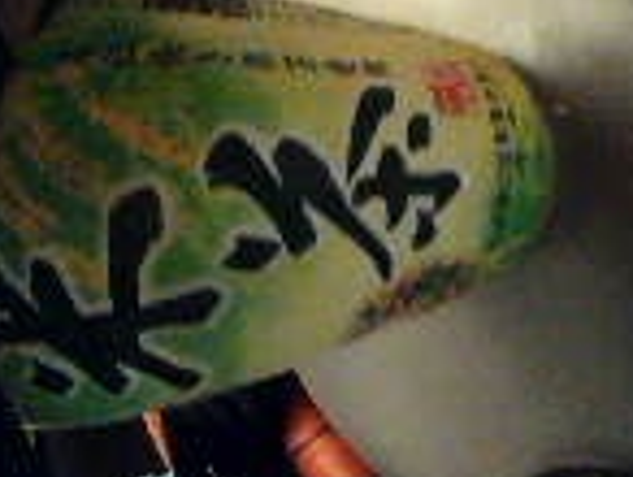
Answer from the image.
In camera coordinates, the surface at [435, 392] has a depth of 12.3 cm.
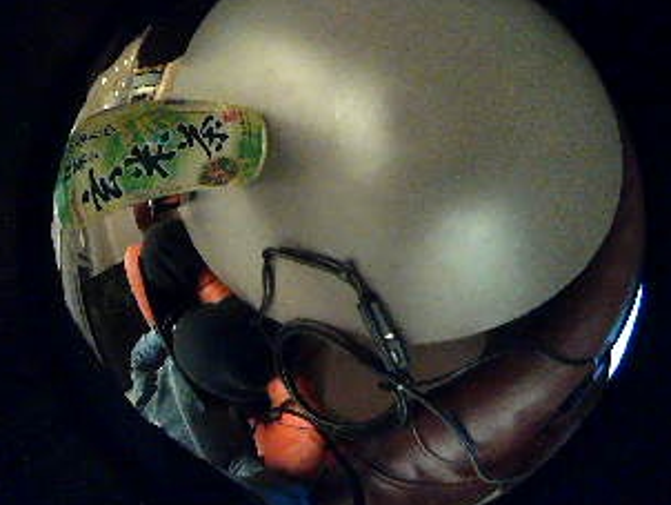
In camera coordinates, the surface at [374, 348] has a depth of 12.4 cm.
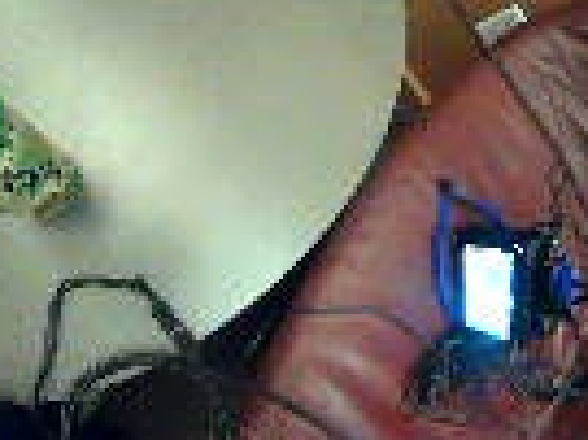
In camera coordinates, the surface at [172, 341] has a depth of 29.4 cm.
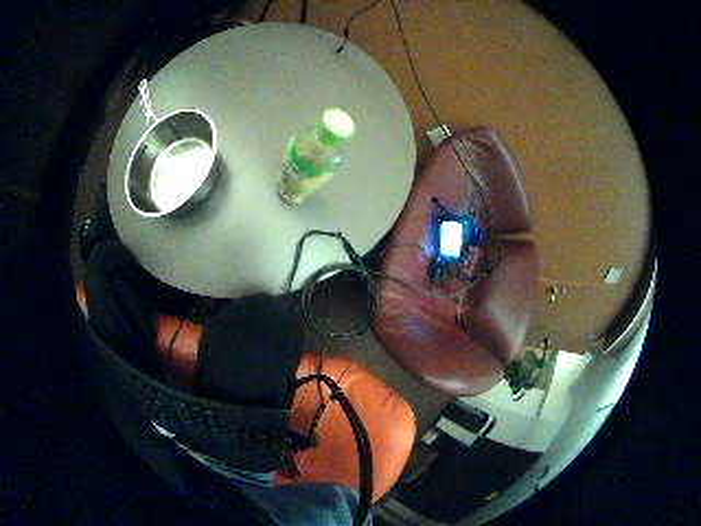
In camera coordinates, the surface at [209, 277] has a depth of 22.3 cm.
